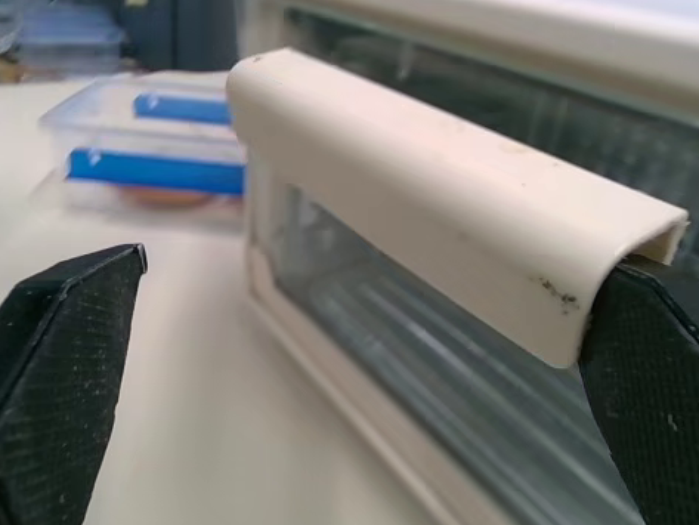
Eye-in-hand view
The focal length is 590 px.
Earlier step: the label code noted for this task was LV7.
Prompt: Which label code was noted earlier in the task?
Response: The label code noted earlier was LV7.

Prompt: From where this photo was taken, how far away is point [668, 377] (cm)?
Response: 7.2 cm

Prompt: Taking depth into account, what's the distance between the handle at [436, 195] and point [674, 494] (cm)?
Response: 5.8 cm

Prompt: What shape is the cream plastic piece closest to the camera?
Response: Long with a curved, rounded profile

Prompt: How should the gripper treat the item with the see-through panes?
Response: Move slowly and avoid hitting the panes

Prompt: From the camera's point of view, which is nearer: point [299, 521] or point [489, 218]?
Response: point [489, 218]

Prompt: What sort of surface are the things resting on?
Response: A pale, smooth tabletop

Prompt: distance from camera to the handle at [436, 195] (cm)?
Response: 10.6 cm

